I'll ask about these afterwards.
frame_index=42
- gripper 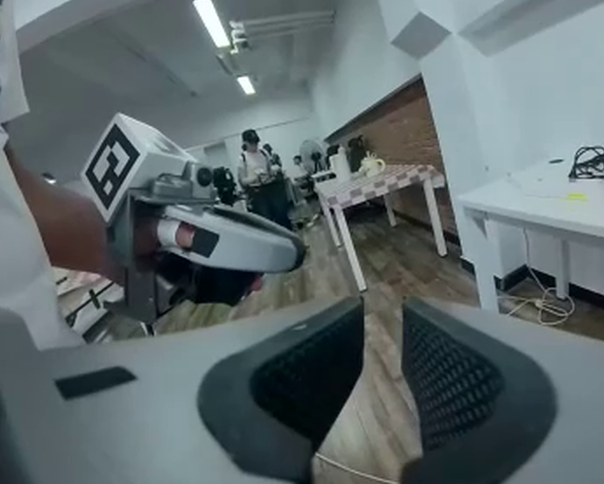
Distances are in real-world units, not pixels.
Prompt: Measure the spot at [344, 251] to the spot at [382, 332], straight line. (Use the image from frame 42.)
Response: About 145 cm

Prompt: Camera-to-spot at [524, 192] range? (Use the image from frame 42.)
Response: About 63 cm

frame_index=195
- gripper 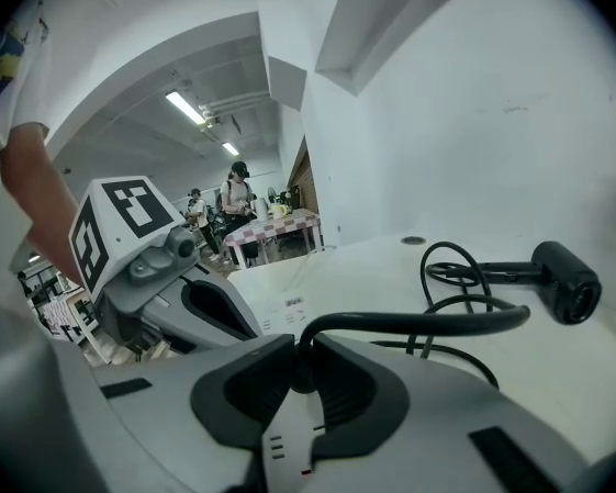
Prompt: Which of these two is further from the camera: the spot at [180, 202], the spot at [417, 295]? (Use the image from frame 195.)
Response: The spot at [180, 202]

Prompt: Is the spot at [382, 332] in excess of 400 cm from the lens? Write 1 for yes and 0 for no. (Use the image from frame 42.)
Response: 0

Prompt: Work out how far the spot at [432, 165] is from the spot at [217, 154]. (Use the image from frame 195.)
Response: About 565 cm

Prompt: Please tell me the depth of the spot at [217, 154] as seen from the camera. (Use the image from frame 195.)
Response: About 432 cm

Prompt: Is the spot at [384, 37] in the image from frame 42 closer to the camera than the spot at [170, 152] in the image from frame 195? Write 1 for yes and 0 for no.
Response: 1

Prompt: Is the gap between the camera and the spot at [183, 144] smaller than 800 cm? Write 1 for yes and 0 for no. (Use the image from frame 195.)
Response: 1

